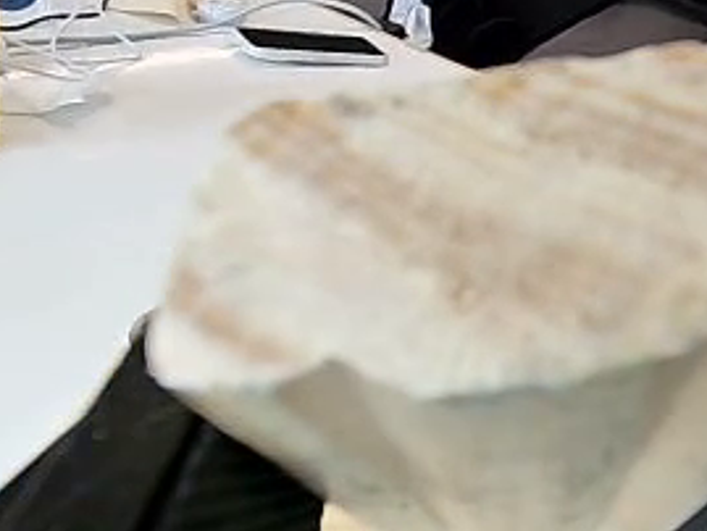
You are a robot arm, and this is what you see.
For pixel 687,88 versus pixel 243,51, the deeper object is pixel 243,51.
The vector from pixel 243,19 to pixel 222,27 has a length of 2.8 cm.
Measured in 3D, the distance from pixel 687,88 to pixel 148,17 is 93.3 cm.
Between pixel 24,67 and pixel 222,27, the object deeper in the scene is pixel 222,27.
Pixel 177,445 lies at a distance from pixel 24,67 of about 76.0 cm.
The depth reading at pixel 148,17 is 91.9 cm.
